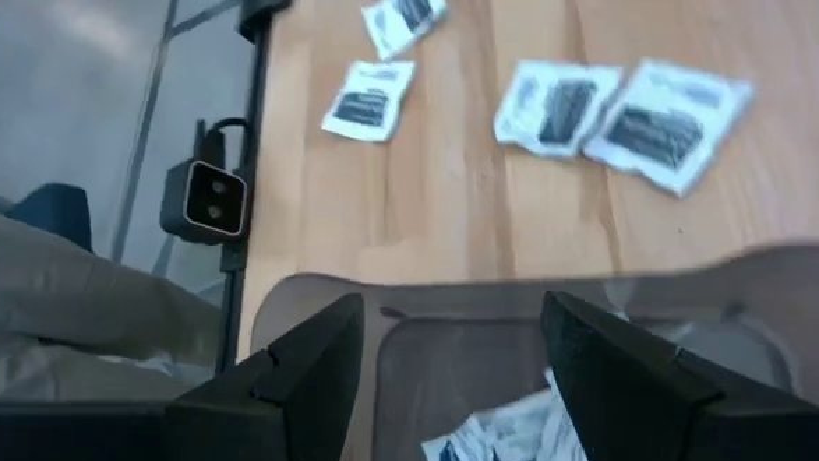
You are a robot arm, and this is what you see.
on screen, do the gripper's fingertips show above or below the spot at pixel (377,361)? Above.
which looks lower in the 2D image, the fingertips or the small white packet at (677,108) The fingertips.
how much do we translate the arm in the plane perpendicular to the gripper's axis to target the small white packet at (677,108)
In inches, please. 4.4 inches to the right and 1.5 inches up.
